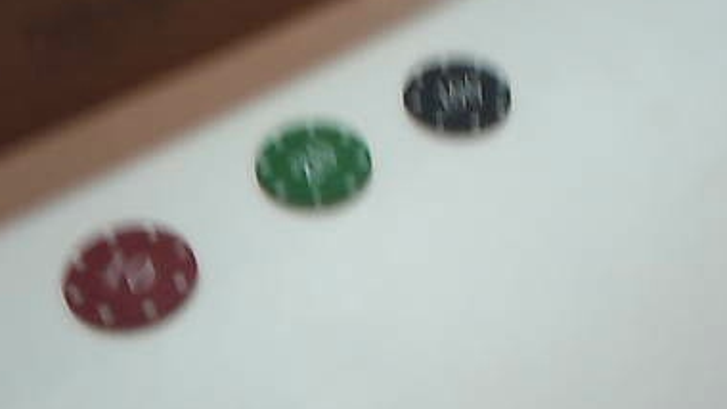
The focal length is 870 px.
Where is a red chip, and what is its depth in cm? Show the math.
Pixel: (131, 276)
Edge pixels: (69, 309), (190, 248)
Apparent size = √((190 - 69)² + (309 - 248)²) = 136 px
Real size ≈ 3.9 cm
Depth = focal length × real size / apparent size = 870 × 3.9 / 136 = 24.9 cm
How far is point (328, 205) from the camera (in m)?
0.279
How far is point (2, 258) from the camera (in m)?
0.263
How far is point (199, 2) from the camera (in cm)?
29.6
